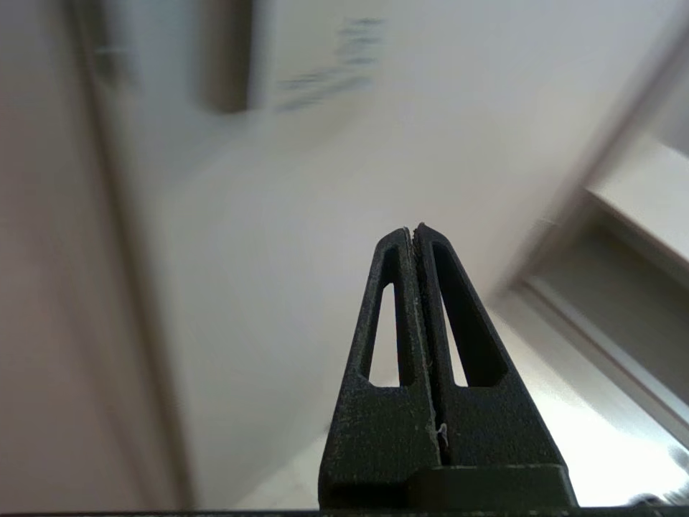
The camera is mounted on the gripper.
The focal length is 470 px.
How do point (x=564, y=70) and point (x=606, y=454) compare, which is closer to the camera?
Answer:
point (x=564, y=70)
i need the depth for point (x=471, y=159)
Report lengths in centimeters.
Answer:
57.6
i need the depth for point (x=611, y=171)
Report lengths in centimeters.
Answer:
109.0
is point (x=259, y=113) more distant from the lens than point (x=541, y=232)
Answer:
No
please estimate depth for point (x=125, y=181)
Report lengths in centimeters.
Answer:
29.2
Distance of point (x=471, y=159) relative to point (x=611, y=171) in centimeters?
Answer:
71.0
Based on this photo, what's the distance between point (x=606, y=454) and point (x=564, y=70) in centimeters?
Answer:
94.8
